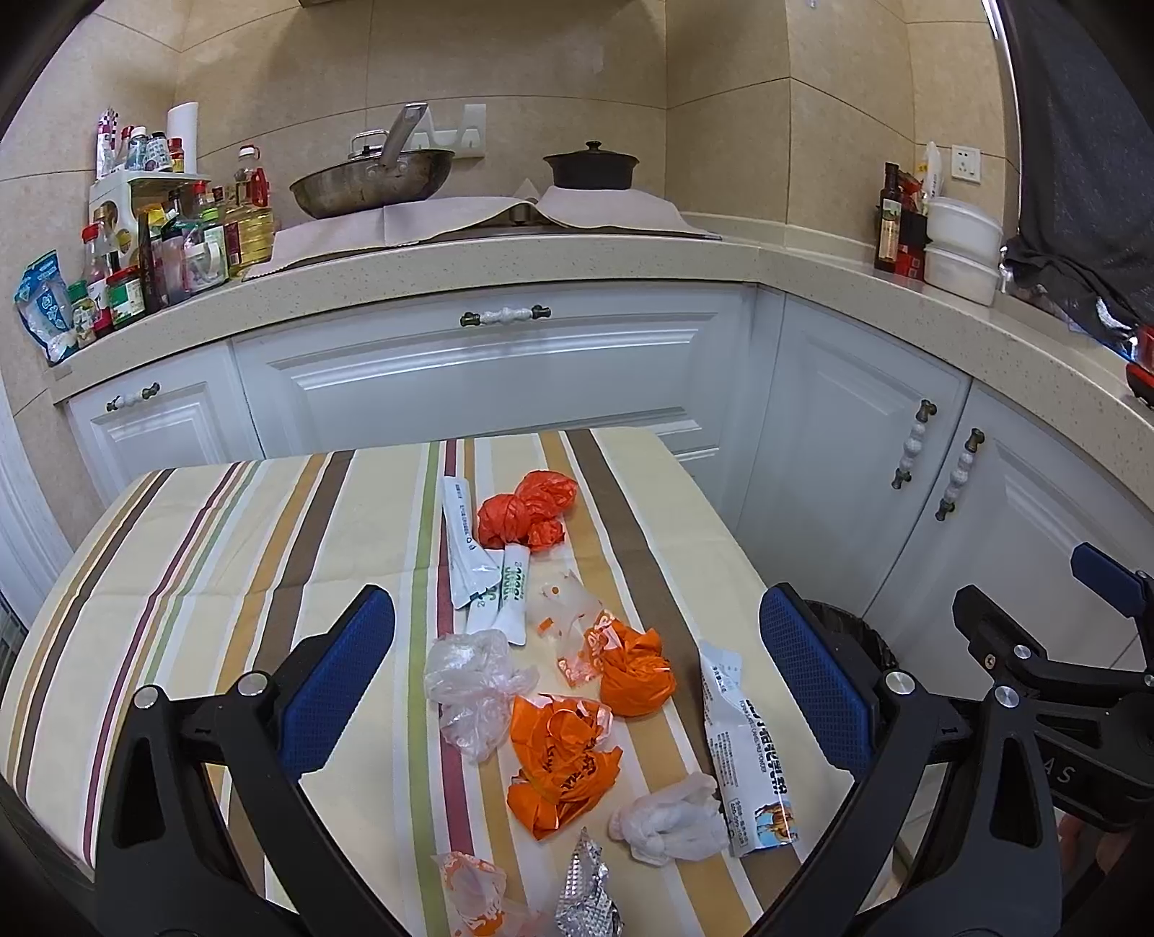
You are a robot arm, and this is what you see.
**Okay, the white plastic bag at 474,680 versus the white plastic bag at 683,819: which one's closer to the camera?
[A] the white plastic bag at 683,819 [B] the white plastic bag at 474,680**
[A] the white plastic bag at 683,819

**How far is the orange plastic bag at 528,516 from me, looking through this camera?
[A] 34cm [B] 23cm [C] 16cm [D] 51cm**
[A] 34cm

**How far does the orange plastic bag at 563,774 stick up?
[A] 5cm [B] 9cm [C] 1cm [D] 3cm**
[A] 5cm

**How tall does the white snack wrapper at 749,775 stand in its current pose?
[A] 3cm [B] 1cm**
[A] 3cm

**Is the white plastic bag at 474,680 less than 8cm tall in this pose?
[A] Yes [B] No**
[A] Yes

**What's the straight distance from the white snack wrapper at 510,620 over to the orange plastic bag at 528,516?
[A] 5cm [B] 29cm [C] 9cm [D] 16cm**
[C] 9cm

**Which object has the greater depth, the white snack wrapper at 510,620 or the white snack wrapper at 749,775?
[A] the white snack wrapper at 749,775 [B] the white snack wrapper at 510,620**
[B] the white snack wrapper at 510,620

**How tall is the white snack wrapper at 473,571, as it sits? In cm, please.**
3cm

